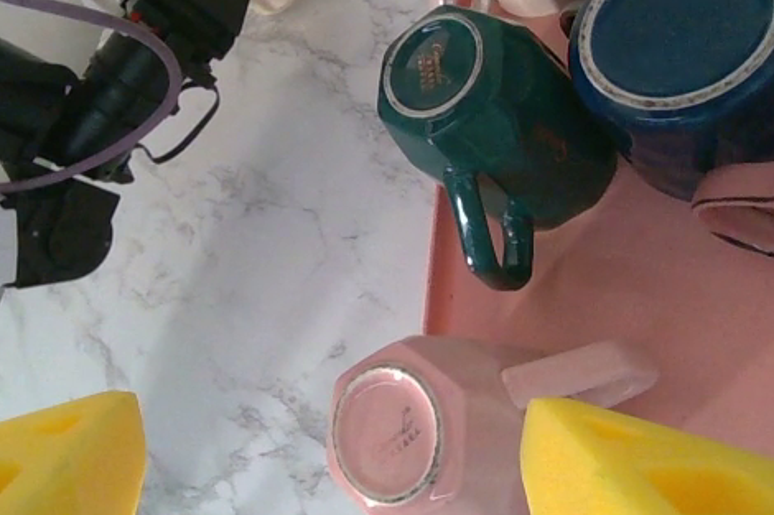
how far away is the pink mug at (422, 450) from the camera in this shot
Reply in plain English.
21.8 cm, roughly.
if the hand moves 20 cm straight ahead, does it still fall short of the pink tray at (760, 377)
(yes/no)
no
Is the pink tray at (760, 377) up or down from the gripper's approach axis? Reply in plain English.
It's down in the gripper's frame.
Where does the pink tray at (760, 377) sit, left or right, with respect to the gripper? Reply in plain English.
Confirmed: right.
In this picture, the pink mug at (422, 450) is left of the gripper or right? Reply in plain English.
Confirmed: right.
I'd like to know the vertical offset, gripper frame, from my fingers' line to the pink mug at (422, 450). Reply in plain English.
The pink mug at (422, 450) is 10.3 cm down.
